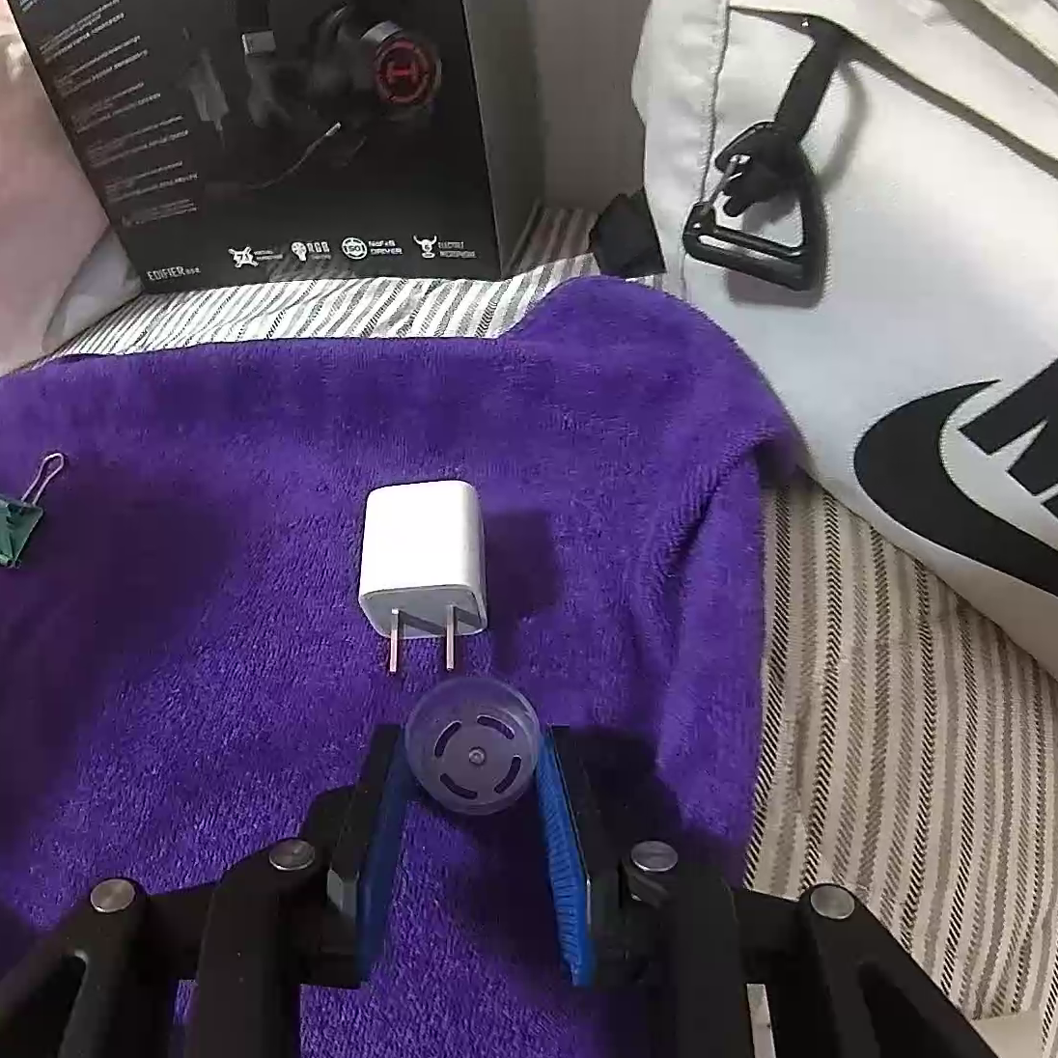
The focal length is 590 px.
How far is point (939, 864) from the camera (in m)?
0.102
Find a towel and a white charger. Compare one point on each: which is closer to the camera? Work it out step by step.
Towel: pixel (142, 700), depth: about 14.8 cm
White charger: pixel (421, 560), depth: about 12.8 cm
Compare the depths: 12.8 < 14.8
Closer: white charger
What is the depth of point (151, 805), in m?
0.133
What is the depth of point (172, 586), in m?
0.165
